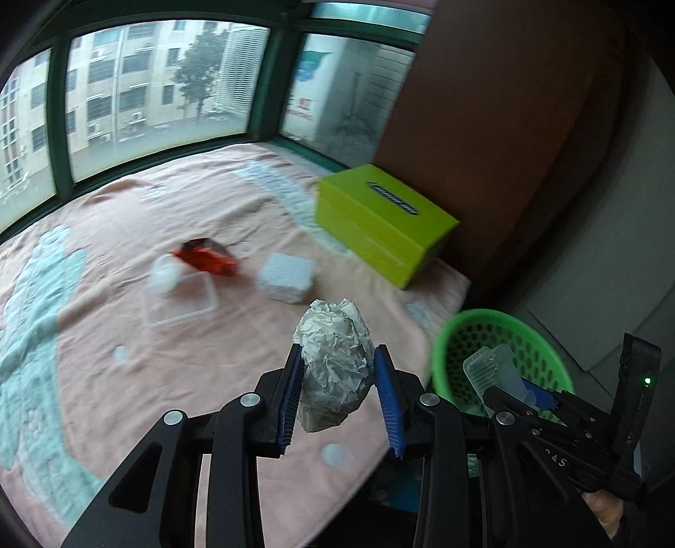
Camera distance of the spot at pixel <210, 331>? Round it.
Maybe 26 cm.
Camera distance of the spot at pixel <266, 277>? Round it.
Maybe 31 cm.
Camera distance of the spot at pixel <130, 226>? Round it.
Maybe 33 cm.
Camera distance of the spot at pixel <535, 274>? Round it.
Maybe 59 cm.
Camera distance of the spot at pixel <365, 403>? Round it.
Maybe 25 cm.
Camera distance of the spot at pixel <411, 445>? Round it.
Maybe 6 cm.
